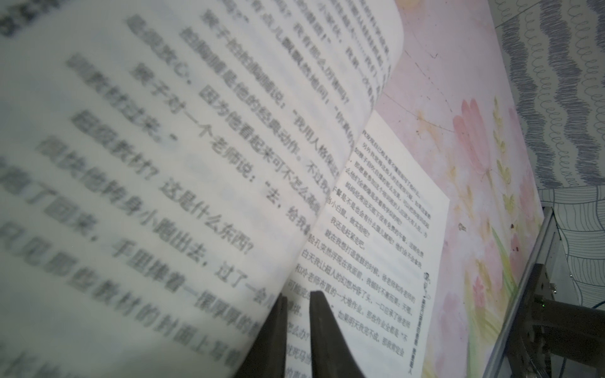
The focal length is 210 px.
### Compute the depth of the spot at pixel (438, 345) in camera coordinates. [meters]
It's roughly 0.176 meters from the lens.

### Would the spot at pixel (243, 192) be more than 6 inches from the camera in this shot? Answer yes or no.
no

